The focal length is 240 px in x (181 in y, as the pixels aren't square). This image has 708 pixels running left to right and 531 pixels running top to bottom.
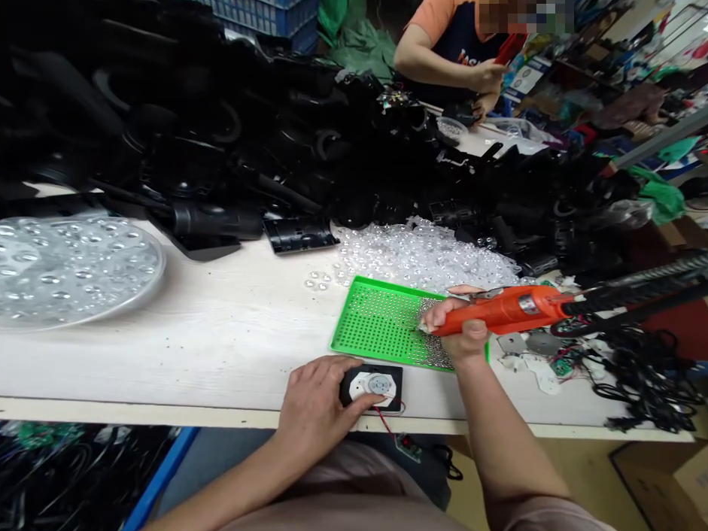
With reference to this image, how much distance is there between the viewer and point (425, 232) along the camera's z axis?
1.403 ft

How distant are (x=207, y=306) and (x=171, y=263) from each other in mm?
99

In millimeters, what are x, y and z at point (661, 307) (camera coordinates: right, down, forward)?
(700, 128, 472)

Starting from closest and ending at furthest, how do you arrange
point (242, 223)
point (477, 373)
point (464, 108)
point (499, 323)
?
point (499, 323) < point (477, 373) < point (242, 223) < point (464, 108)

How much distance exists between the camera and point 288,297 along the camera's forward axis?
38.4 centimetres

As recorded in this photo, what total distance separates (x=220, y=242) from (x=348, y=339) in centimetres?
26.9

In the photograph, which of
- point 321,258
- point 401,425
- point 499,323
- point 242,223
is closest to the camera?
point 499,323

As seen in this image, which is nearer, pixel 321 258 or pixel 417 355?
pixel 417 355

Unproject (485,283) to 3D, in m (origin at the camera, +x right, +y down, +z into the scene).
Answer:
(0.243, 0.044, 0.419)

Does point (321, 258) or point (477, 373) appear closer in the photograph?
point (477, 373)

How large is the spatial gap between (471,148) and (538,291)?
84.3 cm

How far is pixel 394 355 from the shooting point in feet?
1.155

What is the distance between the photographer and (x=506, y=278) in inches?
17.50

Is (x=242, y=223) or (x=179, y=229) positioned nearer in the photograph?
(x=179, y=229)

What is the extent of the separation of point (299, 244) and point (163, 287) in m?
0.203

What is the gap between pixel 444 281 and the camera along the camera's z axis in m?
0.393

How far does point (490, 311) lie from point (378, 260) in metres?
0.256

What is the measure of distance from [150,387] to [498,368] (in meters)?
0.489

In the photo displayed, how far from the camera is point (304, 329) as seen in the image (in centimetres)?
35.9

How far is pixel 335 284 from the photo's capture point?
406 millimetres

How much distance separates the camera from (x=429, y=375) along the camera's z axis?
34.2cm

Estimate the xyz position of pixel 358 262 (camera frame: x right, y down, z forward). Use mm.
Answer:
(11, -7, 428)

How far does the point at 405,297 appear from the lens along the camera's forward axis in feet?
1.321
